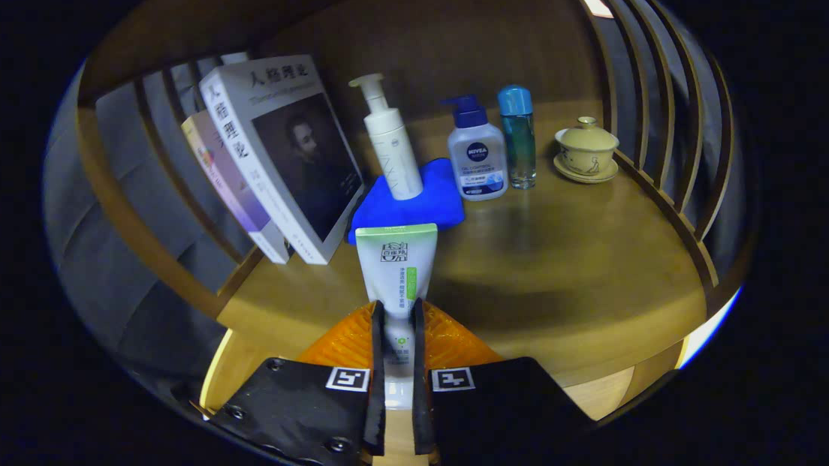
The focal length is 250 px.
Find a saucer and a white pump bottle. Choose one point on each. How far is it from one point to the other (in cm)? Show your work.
Saucer: at (586, 179), depth ≈ 23.2 cm
White pump bottle: at (390, 140), depth ≈ 26.5 cm
Gap across the image ≈ 23.7 cm
Depth gap = 26.5 − 23.2 = 3.3 cm
Distance = √(gap across the image² + depth gap²) = √(23.7² + 3.3²) = 23.9 cm
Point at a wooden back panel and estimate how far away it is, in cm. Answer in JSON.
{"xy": [458, 37], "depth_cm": 25.0}
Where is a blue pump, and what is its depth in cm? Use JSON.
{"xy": [476, 155], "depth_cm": 24.5}
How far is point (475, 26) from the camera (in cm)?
23.2
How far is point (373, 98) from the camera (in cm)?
24.8
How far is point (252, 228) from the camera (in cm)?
25.0
